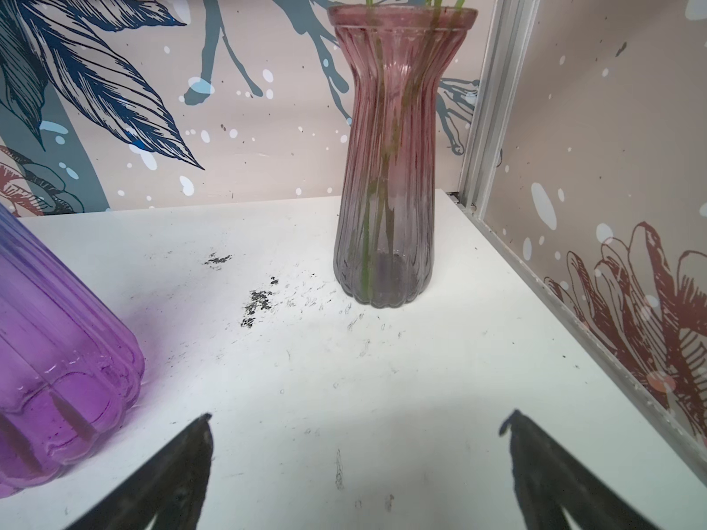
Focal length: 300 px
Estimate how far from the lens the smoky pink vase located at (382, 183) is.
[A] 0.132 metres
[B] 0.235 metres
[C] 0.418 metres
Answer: B
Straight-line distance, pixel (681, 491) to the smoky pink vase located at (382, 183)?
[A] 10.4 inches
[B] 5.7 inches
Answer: A
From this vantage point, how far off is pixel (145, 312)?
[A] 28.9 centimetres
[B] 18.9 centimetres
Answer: A
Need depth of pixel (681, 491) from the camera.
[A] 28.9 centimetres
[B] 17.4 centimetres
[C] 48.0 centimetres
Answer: B
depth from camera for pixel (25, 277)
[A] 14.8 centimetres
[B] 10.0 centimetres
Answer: A
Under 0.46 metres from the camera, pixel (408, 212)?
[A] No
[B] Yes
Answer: B
